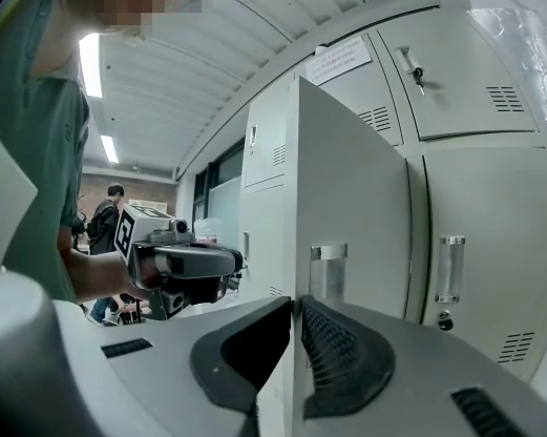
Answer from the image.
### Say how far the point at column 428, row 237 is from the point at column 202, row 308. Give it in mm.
Approx. 1858 millimetres

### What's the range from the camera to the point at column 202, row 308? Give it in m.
Approx. 1.473 metres

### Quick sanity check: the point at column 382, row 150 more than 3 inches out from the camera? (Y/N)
Y

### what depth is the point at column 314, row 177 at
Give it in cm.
Approx. 11.5 centimetres

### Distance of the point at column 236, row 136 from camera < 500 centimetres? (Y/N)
Y

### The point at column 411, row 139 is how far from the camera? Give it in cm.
Approx. 20.9 centimetres

